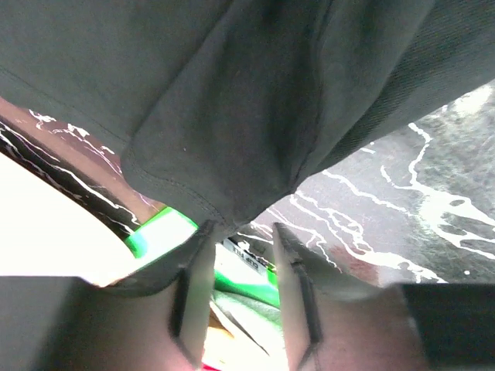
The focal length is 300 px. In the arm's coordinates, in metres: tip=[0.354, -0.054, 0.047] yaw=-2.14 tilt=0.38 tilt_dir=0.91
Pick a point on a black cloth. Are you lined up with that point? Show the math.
Black cloth: pixel (224, 100)
Spot straight below the gripper: (254, 208)
Gap right in the image ≈ -0.017 m
Gap up in the image ≈ 0.056 m
Image right, in the arm's axes = (cos(yaw), sin(yaw)) = (cos(-2.14), sin(-2.14)) = (-0.539, -0.842)
Image up, in the arm's axes = (-sin(yaw), cos(yaw)) = (0.842, -0.539)
Move = gap right · image right + gap up · image up = -0.017 · (-0.539, -0.842) + 0.056 · (0.842, -0.539) = (0.056, -0.016) m
Target = tip + move = (0.354, -0.054) + (0.056, -0.016) = (0.410, -0.070) m
Distance to move = √(0.056² + (-0.016)²) = 0.058 m
Lined up (within 0.02 m)? 0.058 ≥ 0.02, so no
